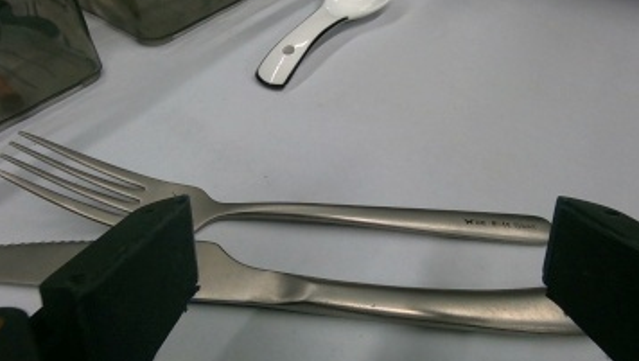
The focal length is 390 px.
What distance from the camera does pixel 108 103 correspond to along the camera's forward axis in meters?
0.177

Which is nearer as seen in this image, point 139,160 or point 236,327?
point 236,327

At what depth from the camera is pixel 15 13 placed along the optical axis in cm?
14.5

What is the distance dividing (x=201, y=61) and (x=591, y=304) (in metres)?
0.191

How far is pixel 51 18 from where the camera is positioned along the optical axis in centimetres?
15.6

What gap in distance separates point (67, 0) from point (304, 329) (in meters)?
0.155

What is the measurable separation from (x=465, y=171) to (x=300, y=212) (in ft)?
0.256

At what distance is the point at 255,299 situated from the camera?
0.403ft

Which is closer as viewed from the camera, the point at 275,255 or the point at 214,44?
the point at 275,255

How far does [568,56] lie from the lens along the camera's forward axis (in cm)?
24.2

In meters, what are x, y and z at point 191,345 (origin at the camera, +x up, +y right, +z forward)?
(-0.049, -0.038, 0.115)

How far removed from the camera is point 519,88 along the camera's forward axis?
0.215m

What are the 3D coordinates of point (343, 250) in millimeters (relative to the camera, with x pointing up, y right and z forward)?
(-25, 9, 139)

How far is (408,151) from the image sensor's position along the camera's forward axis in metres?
0.175

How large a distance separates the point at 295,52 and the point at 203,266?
11.6 cm

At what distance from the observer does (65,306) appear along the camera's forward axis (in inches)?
2.15

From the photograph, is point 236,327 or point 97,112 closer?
point 236,327

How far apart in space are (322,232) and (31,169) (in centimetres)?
9.9

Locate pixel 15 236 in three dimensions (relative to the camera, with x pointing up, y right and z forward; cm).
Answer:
(-1.9, -10.1, 13.3)

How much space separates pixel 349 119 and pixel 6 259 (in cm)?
13.8

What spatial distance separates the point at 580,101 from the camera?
21.3 centimetres

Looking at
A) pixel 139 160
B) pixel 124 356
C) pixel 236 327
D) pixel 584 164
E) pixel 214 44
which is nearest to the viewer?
pixel 124 356

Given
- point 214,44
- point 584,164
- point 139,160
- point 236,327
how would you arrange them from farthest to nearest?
1. point 214,44
2. point 584,164
3. point 139,160
4. point 236,327
